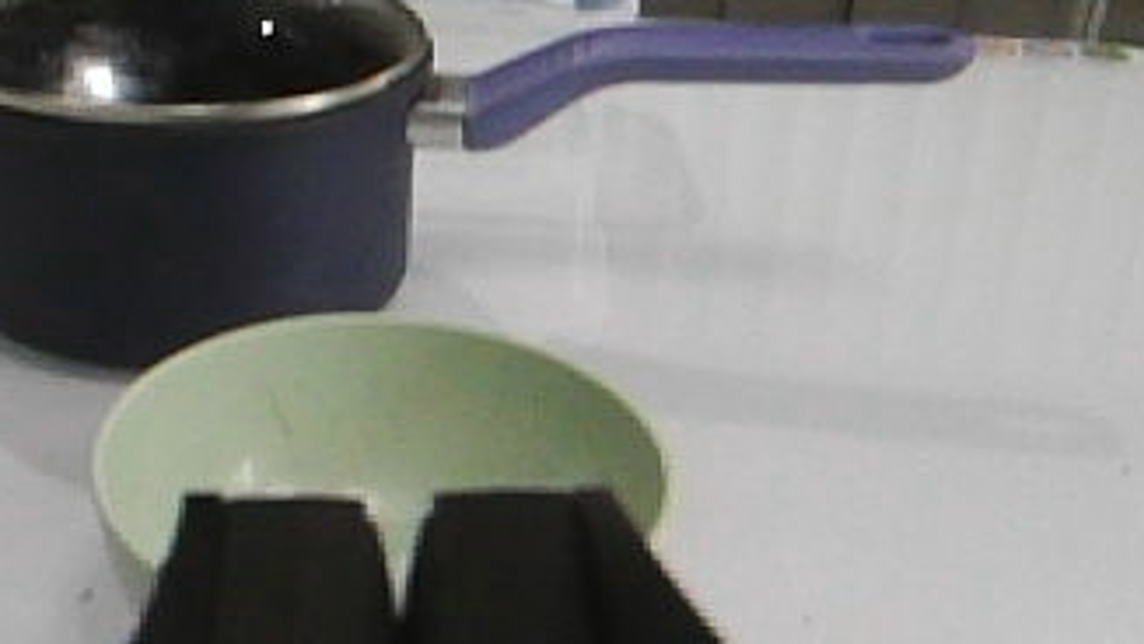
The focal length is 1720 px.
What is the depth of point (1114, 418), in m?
0.546
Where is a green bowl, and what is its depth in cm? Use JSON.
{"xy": [383, 407], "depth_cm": 46.5}
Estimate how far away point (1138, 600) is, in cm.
45.8
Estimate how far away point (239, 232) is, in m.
0.534
